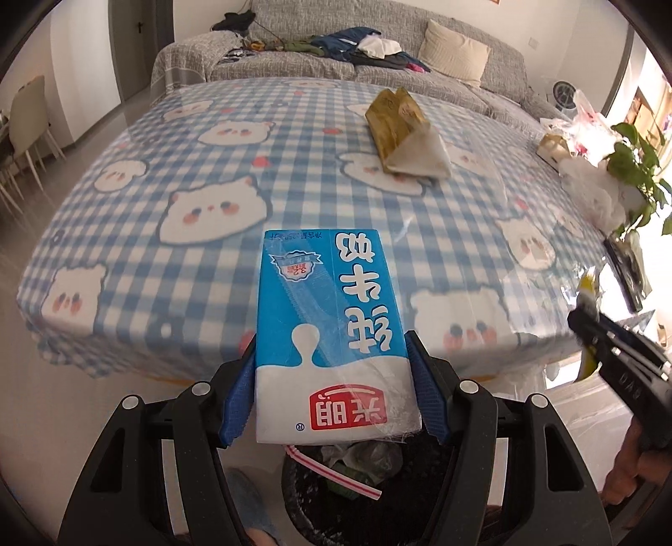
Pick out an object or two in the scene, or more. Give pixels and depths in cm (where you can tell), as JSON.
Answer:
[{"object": "striped straw", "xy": [335, 476]}, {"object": "table", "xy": [294, 139], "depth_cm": 28.4}, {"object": "black trash bin", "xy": [361, 501]}]

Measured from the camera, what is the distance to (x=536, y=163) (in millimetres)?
406

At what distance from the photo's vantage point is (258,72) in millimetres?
781

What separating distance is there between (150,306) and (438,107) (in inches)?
24.71

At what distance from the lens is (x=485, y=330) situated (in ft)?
0.563

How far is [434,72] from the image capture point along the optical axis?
3.423 ft

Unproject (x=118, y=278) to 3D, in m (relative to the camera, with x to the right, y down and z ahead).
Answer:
(-0.177, 0.002, 0.158)

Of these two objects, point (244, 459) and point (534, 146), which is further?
point (534, 146)

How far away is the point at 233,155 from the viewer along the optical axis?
0.838ft

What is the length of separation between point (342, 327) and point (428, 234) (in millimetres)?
151

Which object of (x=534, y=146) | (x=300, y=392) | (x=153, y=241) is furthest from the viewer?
(x=534, y=146)

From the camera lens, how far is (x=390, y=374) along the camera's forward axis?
0.095 metres

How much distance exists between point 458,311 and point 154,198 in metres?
0.299

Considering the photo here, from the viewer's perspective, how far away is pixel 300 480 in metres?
0.266

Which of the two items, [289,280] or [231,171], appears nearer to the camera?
[289,280]

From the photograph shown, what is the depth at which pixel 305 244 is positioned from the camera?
0.416ft

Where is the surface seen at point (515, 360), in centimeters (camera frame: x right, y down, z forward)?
(16.9, 7.8, 18.7)
